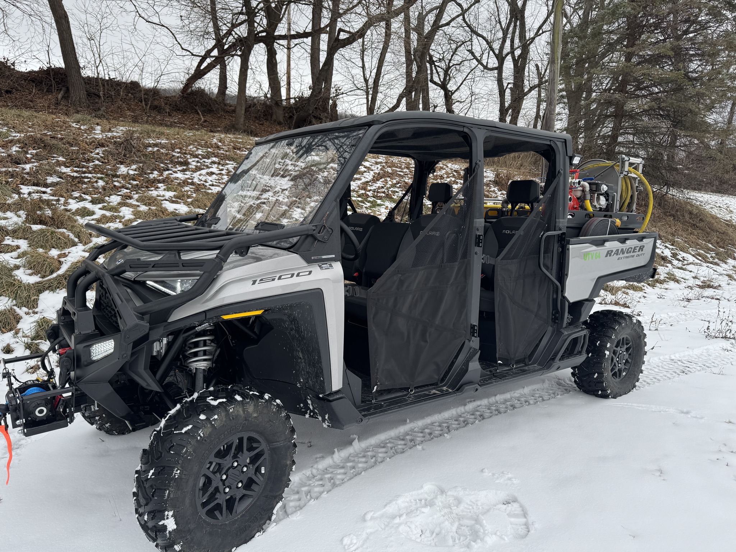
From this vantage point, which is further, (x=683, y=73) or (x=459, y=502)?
(x=683, y=73)

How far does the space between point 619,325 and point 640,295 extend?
5.71 meters

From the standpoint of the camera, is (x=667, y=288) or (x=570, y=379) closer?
(x=570, y=379)

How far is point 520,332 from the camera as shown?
3926 mm

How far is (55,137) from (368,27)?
823 centimetres

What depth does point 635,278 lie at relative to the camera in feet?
15.7

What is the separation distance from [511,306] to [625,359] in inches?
64.6

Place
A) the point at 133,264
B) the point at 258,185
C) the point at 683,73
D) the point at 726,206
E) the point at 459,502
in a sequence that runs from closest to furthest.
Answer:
the point at 133,264 < the point at 459,502 < the point at 258,185 < the point at 683,73 < the point at 726,206

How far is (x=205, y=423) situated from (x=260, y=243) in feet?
2.88

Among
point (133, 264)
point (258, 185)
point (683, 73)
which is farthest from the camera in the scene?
point (683, 73)

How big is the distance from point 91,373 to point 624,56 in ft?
60.4

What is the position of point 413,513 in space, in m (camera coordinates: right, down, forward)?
(0.24, 1.28, 2.78)

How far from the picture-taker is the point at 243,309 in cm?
249

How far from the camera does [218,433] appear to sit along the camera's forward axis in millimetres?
2426

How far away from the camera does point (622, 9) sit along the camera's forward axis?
1527 centimetres

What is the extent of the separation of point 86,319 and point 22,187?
673 centimetres

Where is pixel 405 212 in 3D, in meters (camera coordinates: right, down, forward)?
(0.38, -0.65, 5.29)

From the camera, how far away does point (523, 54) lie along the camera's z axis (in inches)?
923

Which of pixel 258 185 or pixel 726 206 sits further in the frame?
pixel 726 206

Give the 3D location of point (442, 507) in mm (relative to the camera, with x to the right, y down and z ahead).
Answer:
(412, 1273, 2844)

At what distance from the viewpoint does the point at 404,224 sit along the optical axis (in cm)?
429

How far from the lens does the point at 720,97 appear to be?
591 inches

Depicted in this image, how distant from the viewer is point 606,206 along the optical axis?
4.94 m
